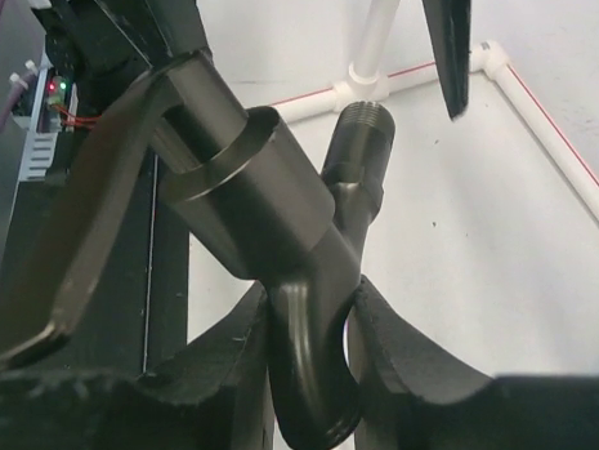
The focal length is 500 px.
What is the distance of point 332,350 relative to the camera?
11.5 cm

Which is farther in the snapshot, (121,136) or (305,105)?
(305,105)

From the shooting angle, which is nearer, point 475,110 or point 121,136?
point 121,136

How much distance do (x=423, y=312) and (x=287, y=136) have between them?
15.55 inches

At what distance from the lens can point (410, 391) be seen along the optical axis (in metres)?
0.067

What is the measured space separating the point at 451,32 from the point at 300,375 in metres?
0.112

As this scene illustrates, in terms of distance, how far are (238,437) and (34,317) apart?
1.27 inches

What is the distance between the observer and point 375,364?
0.085 meters

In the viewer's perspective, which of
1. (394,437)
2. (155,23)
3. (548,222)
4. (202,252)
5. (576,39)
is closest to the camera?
(394,437)

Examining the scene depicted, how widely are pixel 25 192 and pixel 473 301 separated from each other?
1.460ft

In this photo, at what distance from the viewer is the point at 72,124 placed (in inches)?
20.96

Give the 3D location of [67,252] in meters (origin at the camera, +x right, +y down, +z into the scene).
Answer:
(-0.032, 0.004, 0.070)

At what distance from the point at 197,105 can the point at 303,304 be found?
0.161 feet

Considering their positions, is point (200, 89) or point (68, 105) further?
point (68, 105)

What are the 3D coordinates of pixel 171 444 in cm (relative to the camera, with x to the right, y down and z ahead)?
(-1.2, 2.1, 4.9)

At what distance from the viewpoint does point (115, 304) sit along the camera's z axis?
45.0cm

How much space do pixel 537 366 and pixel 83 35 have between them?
19.48 inches

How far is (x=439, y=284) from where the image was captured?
484mm

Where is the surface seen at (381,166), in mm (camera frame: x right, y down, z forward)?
(27, -19, 160)

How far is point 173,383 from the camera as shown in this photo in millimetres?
73

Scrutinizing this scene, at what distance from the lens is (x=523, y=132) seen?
1.897 feet

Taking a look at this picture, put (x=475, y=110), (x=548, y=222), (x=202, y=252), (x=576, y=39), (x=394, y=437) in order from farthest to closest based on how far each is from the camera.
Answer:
(x=576, y=39) > (x=475, y=110) > (x=548, y=222) > (x=202, y=252) > (x=394, y=437)

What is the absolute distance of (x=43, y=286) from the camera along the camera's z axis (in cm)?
6.7
